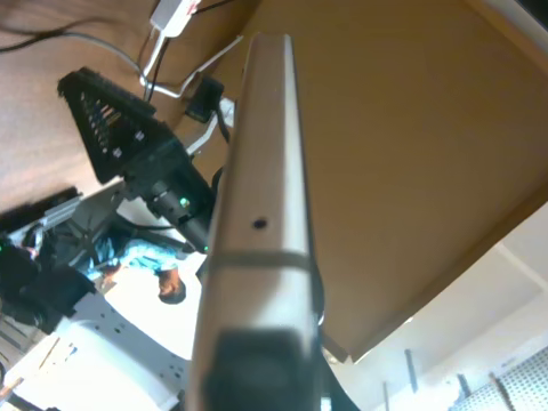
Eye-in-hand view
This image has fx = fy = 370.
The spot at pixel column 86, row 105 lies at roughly 270 mm from the camera.
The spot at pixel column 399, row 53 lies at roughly 821 mm from the camera.
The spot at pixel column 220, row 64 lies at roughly 895 mm from the camera.
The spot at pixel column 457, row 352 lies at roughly 2901 mm from the camera.
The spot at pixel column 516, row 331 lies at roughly 2737 mm from the camera.
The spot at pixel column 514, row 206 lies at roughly 856 mm from the camera.
